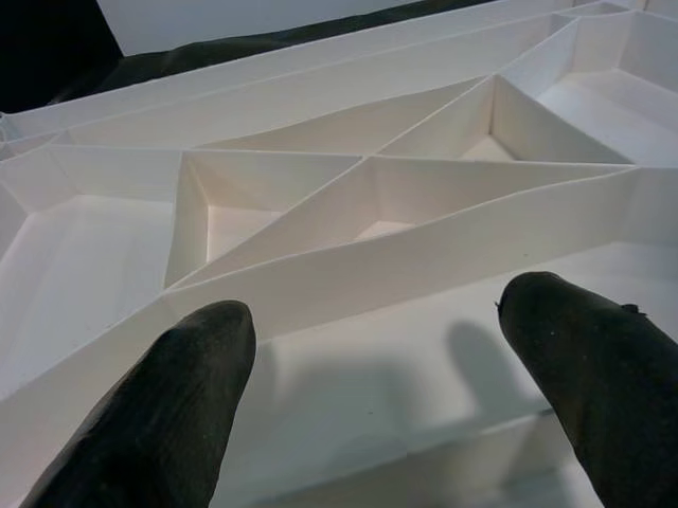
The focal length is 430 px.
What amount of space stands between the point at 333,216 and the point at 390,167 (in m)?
0.03

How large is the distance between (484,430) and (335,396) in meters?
0.05

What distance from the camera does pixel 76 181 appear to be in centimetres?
27.9

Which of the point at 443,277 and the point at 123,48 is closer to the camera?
the point at 443,277

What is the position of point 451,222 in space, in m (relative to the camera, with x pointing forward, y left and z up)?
(0.151, -0.038, 0.011)

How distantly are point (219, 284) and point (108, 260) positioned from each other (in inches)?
5.01

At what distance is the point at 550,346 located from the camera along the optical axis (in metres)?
0.09

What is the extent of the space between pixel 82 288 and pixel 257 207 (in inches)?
3.87

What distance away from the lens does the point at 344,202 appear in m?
0.19

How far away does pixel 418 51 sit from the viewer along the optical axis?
11.20 inches

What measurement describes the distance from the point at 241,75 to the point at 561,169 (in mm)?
238

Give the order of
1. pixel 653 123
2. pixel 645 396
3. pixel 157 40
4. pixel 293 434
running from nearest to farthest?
pixel 645 396 < pixel 293 434 < pixel 653 123 < pixel 157 40

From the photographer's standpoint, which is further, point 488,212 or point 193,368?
point 488,212

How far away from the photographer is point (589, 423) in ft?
0.24

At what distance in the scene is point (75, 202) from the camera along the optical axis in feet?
0.92

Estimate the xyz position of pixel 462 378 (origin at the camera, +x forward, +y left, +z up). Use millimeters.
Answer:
(134, -37, -39)

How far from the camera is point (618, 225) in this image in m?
0.17

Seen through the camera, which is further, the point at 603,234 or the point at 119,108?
the point at 119,108

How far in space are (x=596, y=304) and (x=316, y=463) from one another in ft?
0.28

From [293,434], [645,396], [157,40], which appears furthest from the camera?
[157,40]

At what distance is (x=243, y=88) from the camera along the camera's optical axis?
288 millimetres

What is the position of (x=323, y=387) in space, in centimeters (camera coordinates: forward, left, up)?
(14.4, 0.7, -4.5)

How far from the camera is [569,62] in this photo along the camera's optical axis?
0.957 ft
